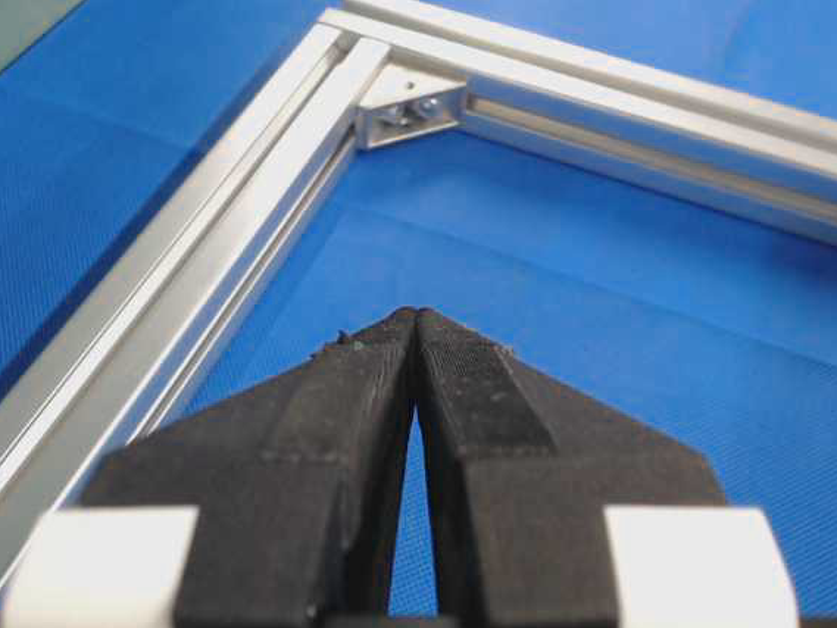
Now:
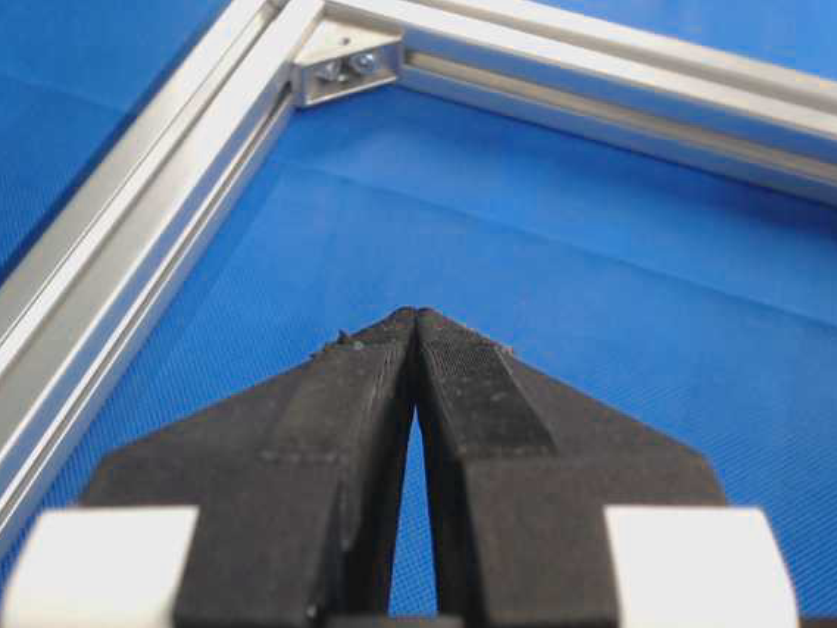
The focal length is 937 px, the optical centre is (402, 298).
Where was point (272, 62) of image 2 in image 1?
[338, 105]
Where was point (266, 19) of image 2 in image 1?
[332, 62]
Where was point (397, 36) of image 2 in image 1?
[462, 82]
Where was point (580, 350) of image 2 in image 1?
[639, 404]
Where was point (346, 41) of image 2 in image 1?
[411, 86]
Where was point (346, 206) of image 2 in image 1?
[406, 250]
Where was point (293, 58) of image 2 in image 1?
[358, 101]
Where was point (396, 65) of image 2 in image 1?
[458, 110]
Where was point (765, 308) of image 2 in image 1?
[827, 368]
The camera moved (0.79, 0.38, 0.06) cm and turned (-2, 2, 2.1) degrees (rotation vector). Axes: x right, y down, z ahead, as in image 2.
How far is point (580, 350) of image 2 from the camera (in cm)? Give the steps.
Same point in image 1: (639, 404)
Lens distortion: small
Corrected for the turn = (639, 404) rotated by (2, -2, -2.1) degrees = (607, 362)
Parallax in x = 607 − 580 = 27 px
Pixels from centre = 607 − 402 = 205 px
Depth = (focal length × move right − pixels from centre × move ahead) ÷ parallax = (937 × 0.79 − 205 × 0.06) ÷ 27 = (740.23 − 12.3) ÷ 27 = 727.93 ÷ 27 = 27.0 cm
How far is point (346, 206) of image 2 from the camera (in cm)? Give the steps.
Same point in image 1: (406, 250)
Lens distortion: small
Corrected for the turn = (406, 250) rotated by (2, -2, -2.1) degrees = (371, 218)
Parallax in x = 371 − 346 = 25 px
Pixels from centre = 371 − 402 = -31 px
Depth = (focal length × move right − pixels from centre × move ahead) ÷ parallax = (937 × 0.79 − (-31) × 0.06) ÷ 25 = (740.23 − (-1.86)) ÷ 25 = 742.09 ÷ 25 = 29.7 cm
